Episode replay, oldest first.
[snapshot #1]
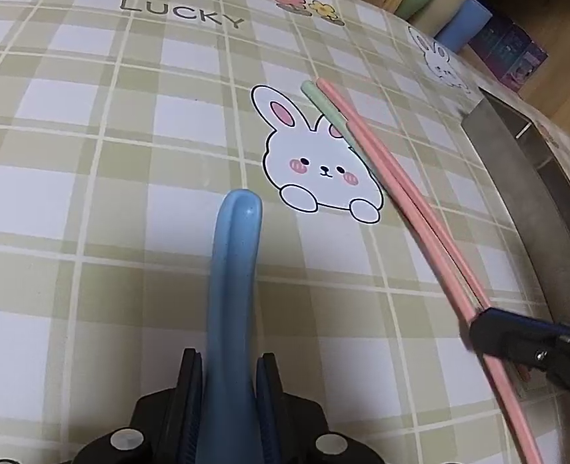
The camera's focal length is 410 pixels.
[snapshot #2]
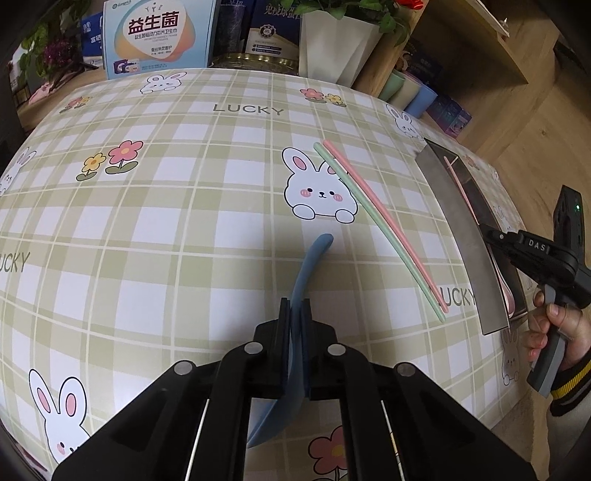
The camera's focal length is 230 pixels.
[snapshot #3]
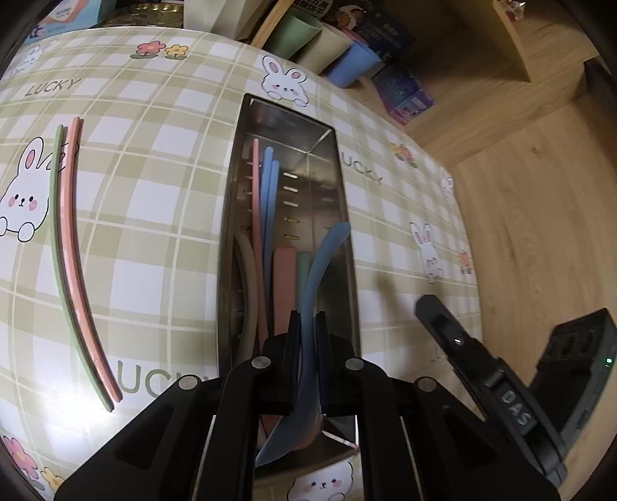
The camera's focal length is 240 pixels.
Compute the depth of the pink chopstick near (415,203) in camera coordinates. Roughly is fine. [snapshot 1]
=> Approx. 9 in.
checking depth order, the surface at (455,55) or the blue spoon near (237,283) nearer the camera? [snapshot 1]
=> The blue spoon near (237,283).
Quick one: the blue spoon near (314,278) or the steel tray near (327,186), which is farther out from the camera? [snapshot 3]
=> The steel tray.
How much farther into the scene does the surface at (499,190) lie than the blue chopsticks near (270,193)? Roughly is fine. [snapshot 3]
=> Approx. 8 in.
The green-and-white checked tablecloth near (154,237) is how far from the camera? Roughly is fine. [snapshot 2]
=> Approx. 6 in.
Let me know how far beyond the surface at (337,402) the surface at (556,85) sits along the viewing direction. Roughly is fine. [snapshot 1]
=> Approx. 19 in.
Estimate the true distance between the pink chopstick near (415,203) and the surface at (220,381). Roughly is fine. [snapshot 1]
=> Approx. 6 in.
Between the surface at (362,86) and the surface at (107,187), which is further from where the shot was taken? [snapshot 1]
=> The surface at (362,86).
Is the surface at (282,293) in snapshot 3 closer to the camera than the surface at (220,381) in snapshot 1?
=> No.
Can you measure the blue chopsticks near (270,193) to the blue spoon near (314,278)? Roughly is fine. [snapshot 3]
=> Approx. 3 in.
